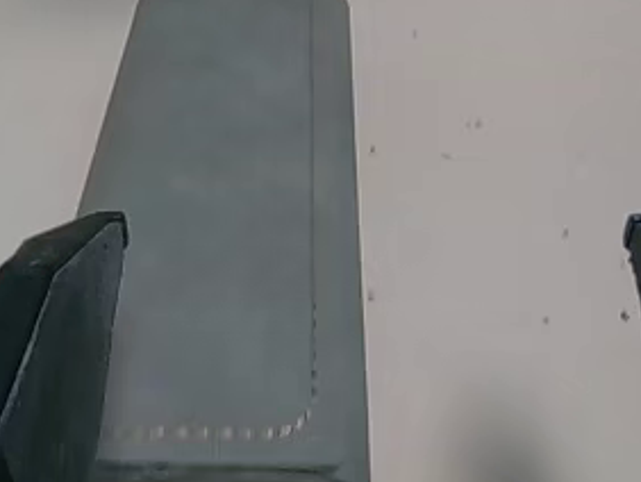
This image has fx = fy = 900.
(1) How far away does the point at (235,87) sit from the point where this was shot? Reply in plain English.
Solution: I'd say 197 millimeters.
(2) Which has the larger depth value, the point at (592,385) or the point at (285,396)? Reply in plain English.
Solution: the point at (592,385)
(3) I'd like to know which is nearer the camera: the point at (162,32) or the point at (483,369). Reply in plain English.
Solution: The point at (483,369).
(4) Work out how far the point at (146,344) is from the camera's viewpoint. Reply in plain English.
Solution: Maybe 147 millimeters.
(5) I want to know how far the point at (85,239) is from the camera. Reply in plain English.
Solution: About 112 millimeters from the camera.
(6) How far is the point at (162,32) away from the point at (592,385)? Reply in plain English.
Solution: 125 millimeters
